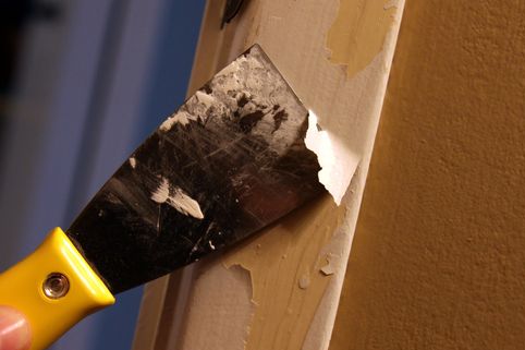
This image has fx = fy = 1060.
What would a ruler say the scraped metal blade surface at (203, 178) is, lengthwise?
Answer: 79 mm.
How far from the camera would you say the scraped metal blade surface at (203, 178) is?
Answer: 316 mm.
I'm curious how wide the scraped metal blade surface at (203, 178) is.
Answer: 42 mm.
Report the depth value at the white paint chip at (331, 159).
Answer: 308 mm.
